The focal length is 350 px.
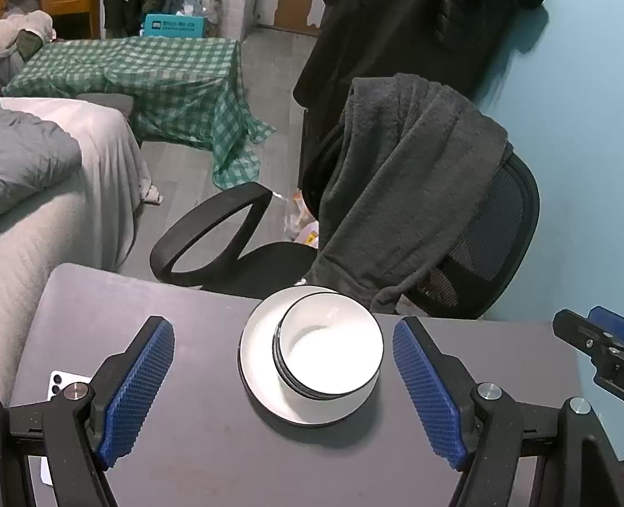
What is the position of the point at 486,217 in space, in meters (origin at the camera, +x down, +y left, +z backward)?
(-0.056, -0.294, -0.530)

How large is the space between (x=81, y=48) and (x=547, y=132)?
1927mm

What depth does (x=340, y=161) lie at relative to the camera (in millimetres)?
596

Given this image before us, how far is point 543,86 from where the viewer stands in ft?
2.110

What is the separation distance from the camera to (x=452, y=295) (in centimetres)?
62.3

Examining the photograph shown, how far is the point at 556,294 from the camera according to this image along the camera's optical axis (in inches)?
24.07

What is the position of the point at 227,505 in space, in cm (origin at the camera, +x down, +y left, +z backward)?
(28.7, 8.7, -31.0)

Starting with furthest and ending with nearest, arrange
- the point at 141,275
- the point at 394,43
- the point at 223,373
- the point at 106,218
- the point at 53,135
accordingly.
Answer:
the point at 141,275 > the point at 106,218 > the point at 394,43 > the point at 53,135 > the point at 223,373

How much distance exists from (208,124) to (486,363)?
4.492ft

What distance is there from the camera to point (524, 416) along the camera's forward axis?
0.074m

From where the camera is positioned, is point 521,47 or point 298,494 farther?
point 521,47

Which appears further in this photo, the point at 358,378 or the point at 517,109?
the point at 517,109

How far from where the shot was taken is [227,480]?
0.326 meters

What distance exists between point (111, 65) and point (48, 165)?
81.4 cm

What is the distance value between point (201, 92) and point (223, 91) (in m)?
0.096

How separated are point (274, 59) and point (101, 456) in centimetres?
248.9

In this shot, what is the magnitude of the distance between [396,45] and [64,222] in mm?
1000

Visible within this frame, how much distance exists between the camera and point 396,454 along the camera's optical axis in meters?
0.382

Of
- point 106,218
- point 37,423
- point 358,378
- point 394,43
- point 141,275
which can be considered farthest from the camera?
point 141,275

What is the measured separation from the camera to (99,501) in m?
0.046

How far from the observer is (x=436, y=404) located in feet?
0.292

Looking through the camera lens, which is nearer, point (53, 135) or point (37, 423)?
point (37, 423)

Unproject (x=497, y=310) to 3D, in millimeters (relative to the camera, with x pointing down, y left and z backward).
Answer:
(152, -482, -803)
